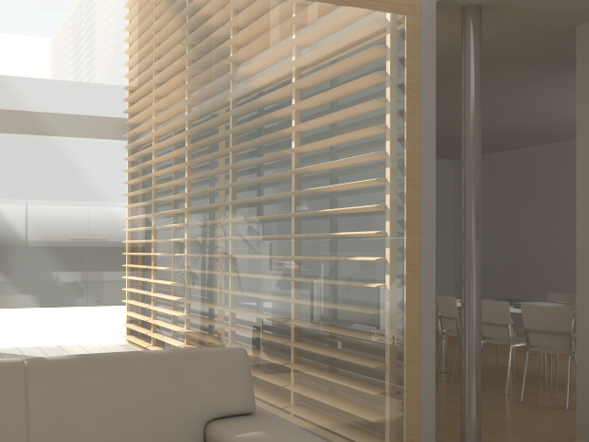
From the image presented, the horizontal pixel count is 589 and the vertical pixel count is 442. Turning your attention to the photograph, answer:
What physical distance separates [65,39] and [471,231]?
96.4 inches

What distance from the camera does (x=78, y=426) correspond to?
3123mm

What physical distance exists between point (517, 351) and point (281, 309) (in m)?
6.62

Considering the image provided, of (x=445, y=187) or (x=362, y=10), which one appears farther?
(x=445, y=187)

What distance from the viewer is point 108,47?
4122 mm

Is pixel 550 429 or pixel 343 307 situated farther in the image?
pixel 550 429

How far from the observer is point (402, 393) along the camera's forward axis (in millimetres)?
4716

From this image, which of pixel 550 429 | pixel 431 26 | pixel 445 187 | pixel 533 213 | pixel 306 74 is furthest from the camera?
pixel 445 187

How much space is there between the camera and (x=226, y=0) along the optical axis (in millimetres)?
4372

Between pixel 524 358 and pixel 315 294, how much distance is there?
5.87 meters

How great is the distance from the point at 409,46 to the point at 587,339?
2145 millimetres

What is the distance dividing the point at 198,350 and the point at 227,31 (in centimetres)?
177

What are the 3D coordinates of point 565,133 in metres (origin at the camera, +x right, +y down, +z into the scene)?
(3.35, -1.08, 10.24)

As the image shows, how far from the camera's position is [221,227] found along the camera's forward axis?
4.32 meters

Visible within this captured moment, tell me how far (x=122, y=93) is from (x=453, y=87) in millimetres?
4003

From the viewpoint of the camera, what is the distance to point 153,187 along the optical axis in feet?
13.7

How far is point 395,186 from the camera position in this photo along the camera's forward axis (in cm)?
474

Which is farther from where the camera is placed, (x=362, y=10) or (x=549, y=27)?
(x=549, y=27)

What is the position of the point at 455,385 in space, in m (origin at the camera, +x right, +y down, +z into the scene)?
(1.50, 1.53, 7.70)

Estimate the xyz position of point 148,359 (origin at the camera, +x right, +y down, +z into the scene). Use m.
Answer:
(-0.58, 0.55, 3.34)

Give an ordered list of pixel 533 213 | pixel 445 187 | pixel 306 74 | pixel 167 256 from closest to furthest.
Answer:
pixel 167 256 → pixel 306 74 → pixel 533 213 → pixel 445 187

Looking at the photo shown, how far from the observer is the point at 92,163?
4.08 m

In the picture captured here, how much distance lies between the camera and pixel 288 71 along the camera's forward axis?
4.50 metres
